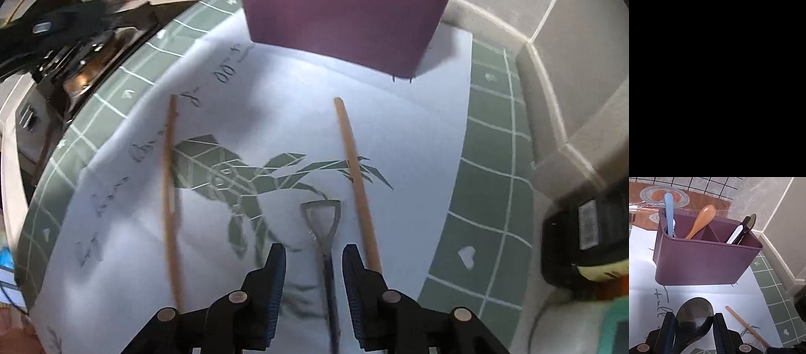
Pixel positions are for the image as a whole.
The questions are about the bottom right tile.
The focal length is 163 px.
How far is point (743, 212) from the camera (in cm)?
41.4
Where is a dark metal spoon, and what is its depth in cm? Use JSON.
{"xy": [695, 316], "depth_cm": 12.4}
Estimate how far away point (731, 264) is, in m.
0.293
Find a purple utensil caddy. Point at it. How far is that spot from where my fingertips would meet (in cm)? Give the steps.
Where the fingertips would meet: at (693, 316), depth ~ 13.1 cm
Purple utensil caddy: at (703, 264), depth ~ 27.1 cm
Forward = object depth - fingertip depth = 27.1 - 13.1 = 14.0 cm
Right of the fingertips ~ 1.7 cm
Down from the fingertips ~ -5.0 cm
Distance = sqrt(forward**2 + right**2 + down**2) = sqrt(14.0**2 + 1.7**2 + (-5.0)**2) = 15.0 cm
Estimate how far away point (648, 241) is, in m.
0.355
